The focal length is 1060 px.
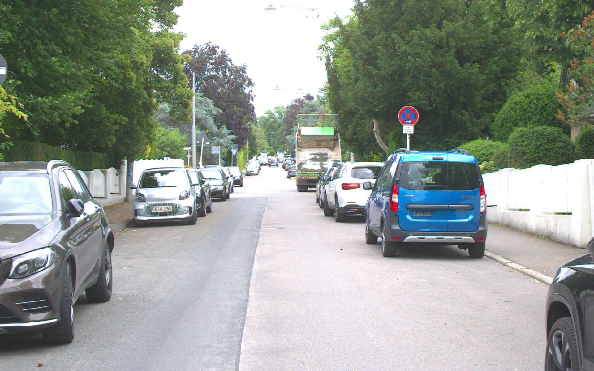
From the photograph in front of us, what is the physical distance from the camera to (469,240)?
17219 millimetres

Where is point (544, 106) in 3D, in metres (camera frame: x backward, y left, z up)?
(-38.63, -9.11, 2.72)

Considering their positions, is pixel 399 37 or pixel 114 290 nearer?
pixel 114 290

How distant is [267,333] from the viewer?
9786 mm

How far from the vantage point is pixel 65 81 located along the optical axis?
2470cm

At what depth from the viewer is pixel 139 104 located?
117ft

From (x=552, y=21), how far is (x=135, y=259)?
12834 millimetres

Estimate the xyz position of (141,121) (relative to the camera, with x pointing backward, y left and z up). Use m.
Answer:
(-37.78, 5.46, 2.15)

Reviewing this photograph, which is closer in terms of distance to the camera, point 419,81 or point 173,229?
point 173,229

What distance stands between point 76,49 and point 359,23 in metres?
20.6

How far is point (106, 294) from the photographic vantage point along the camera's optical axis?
12.0m

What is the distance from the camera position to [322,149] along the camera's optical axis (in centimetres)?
5992

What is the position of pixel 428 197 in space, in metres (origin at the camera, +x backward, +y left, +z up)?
(-17.25, -2.16, -0.25)

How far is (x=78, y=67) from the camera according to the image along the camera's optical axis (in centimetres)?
2361

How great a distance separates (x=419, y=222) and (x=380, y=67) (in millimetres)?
26549

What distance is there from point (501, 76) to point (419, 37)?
3789 millimetres

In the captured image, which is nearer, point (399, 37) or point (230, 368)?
point (230, 368)

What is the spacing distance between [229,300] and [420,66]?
1155 inches

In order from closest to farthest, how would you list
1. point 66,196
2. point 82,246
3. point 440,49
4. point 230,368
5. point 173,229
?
point 230,368, point 82,246, point 66,196, point 173,229, point 440,49

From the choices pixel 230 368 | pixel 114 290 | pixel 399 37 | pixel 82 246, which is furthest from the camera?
pixel 399 37

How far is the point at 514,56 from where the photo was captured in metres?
44.0

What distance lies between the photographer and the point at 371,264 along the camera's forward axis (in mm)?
16673

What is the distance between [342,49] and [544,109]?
1483cm
